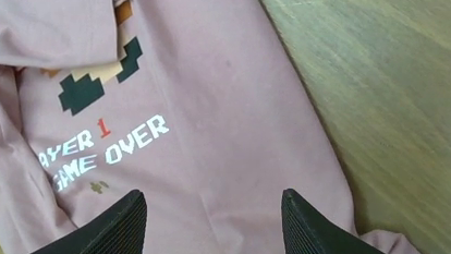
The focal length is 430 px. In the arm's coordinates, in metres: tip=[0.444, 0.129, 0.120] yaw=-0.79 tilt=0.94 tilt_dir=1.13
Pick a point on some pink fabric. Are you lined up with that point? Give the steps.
Pink fabric: at (211, 130)
Going straight down, the gripper lands at: (294, 177)
Offset right in the image ≈ -0.050 m
Offset up in the image ≈ 0.027 m
Image right, in the arm's axes = (cos(yaw), sin(yaw)) = (cos(-0.79), sin(-0.79)) = (0.704, -0.710)
Image up, in the arm's axes = (-sin(yaw), cos(yaw)) = (0.710, 0.704)
Move = offset right × image right + offset up × image up = -0.050 × (0.704, -0.710) + 0.027 × (0.710, 0.704) = (-0.016, 0.055) m
New position = tip + move = (0.444, 0.129) + (-0.016, 0.055) = (0.428, 0.184) m
Length of the move = √((-0.016)² + 0.055²) = 0.057 m
Lined up (within 0.02 m)? 0.057 ≥ 0.02, so no
